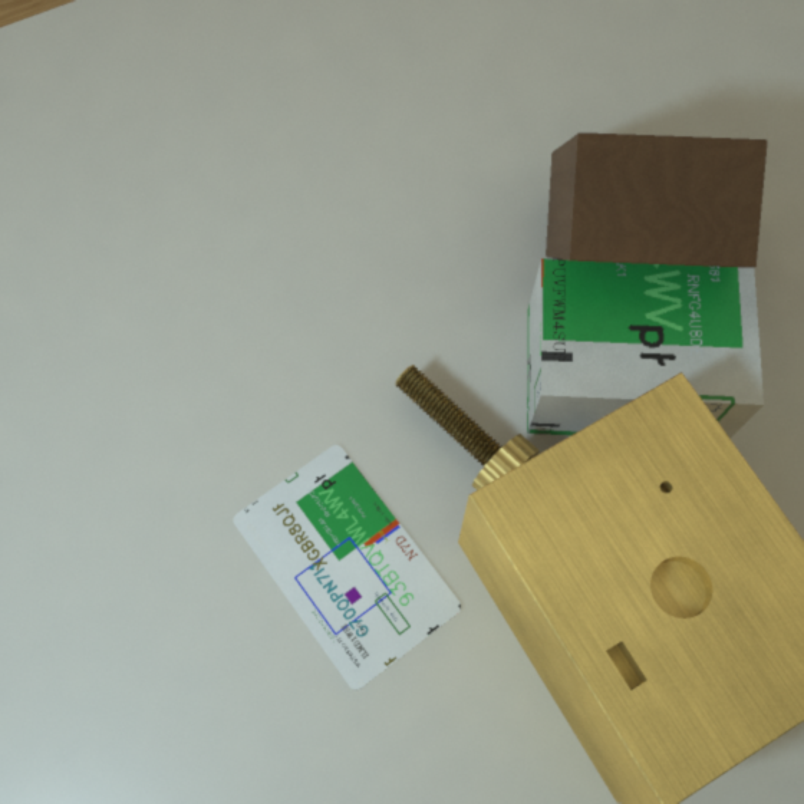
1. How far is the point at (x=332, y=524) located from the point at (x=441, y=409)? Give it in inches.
2.5 inches
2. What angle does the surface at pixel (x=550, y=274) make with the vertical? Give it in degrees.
90 deg
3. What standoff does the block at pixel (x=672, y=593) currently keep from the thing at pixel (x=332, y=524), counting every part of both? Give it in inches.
0.5 inches
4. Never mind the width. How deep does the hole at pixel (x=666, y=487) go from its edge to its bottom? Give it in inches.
0.3 inches
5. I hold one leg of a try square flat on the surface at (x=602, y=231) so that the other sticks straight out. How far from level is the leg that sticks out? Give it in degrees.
62 deg
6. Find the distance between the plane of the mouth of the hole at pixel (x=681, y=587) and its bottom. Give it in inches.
0.3 inches
